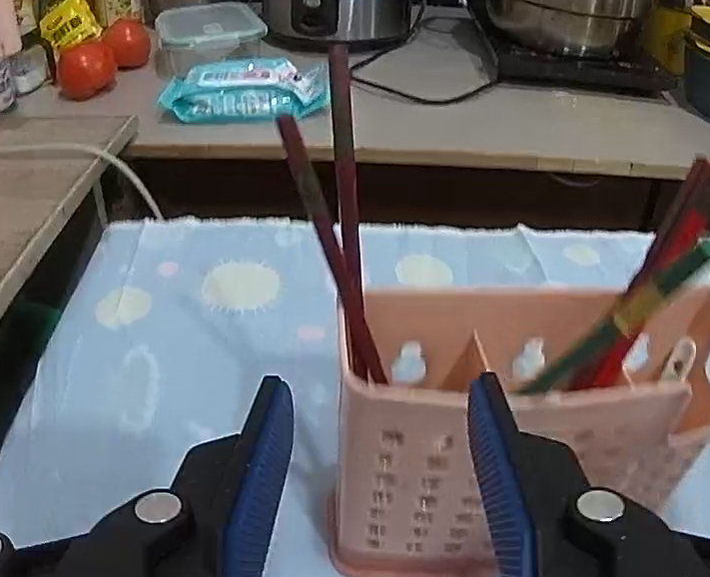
- Give me the difference in range between pixel (143, 60) and the blue sun-print cloth located at (138, 380), the first being farther. (in mm)
- 441 millimetres.
- So how far is pixel (195, 13) from the blue sun-print cloth located at (138, 380) in mm?
- 666 millimetres.
- Next, the distance between pixel (143, 60) and pixel (35, 290). (in mm)
- 483 millimetres.
- Find the distance between pixel (109, 333) and the camera. (in mm)
- 421 millimetres.
- Tell me the distance from the viewpoint to pixel (67, 437). (in mm)
- 350 millimetres.
- What distance separates pixel (35, 290) from the camera in mm?
- 489 millimetres.
